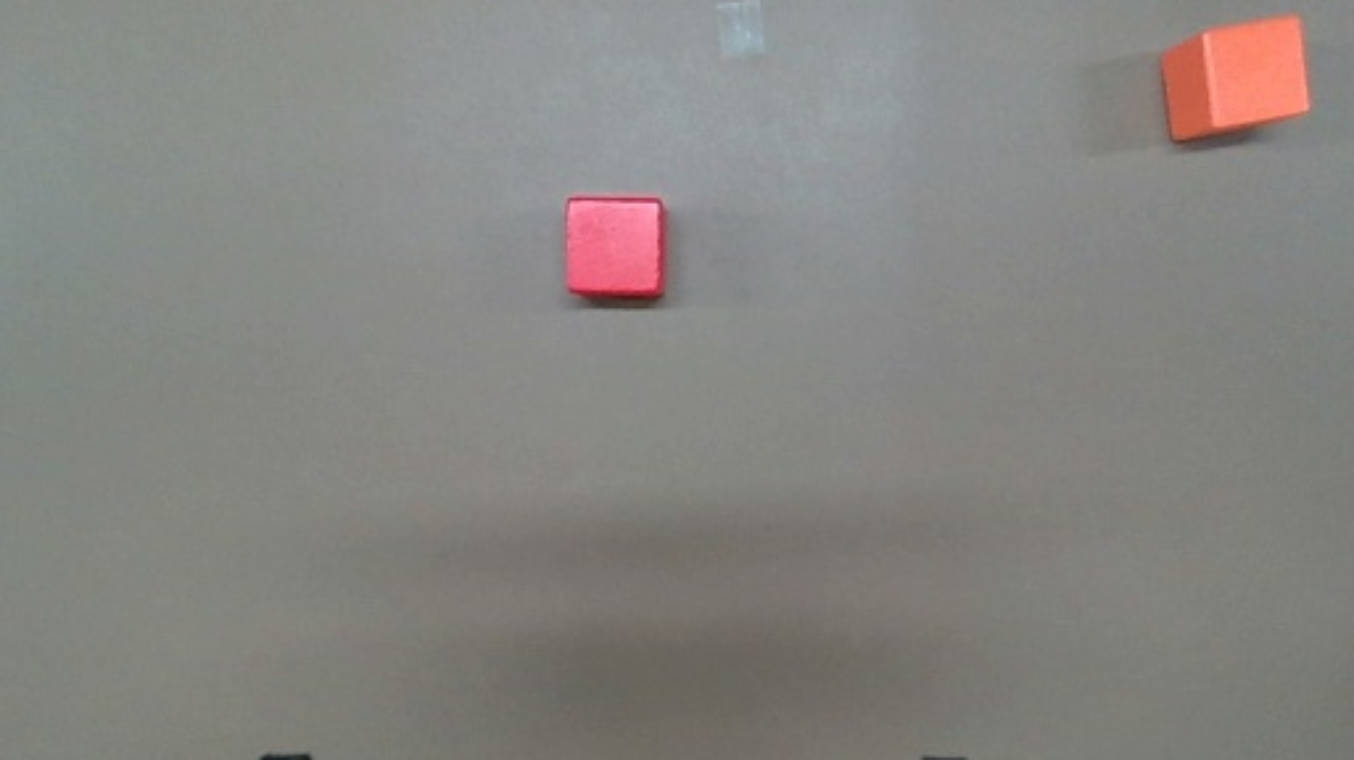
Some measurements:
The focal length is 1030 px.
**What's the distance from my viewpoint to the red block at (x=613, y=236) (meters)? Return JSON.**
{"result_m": 0.517}

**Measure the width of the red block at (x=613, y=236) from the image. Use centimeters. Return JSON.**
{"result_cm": 4.8}

